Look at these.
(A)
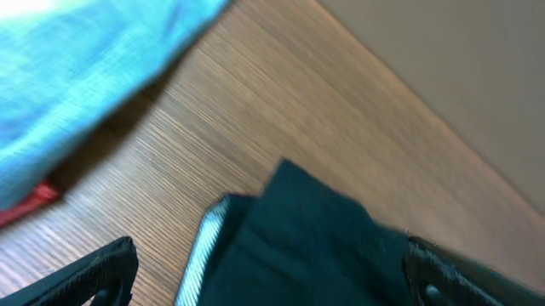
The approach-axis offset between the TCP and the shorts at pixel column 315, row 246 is 9.5 centimetres.
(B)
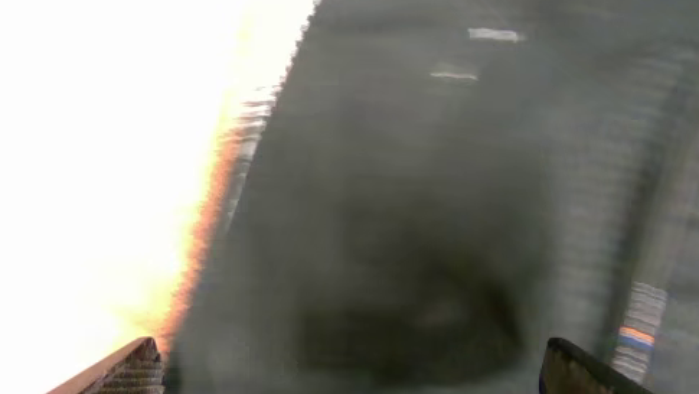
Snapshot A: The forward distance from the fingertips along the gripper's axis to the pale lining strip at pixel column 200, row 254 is 6.4 centimetres.
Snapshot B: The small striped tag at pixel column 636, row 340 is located 10.3 centimetres from the end effector's fingertips.
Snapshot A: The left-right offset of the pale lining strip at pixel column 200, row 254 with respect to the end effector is 4.7 centimetres to the left.
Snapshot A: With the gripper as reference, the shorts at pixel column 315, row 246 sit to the right.
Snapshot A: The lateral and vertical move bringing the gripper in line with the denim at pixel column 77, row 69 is 12.3 centimetres to the left and 4.4 centimetres up.
